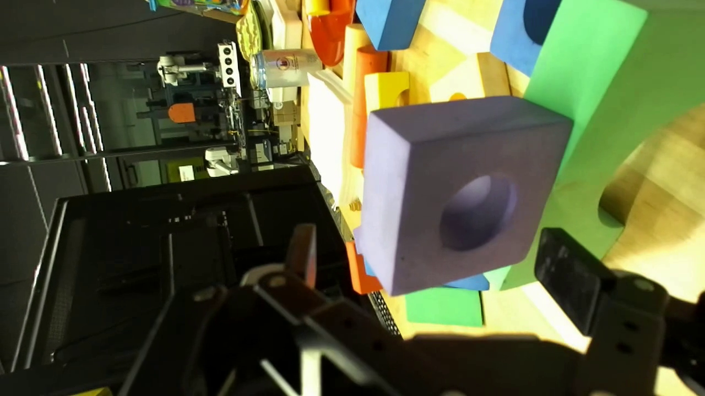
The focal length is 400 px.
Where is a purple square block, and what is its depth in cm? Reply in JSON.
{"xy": [424, 192], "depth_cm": 15.1}
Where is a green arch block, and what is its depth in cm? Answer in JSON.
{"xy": [584, 72], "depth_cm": 15.9}
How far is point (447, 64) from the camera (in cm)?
37.9
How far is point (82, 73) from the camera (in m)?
4.35
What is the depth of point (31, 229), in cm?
465.2
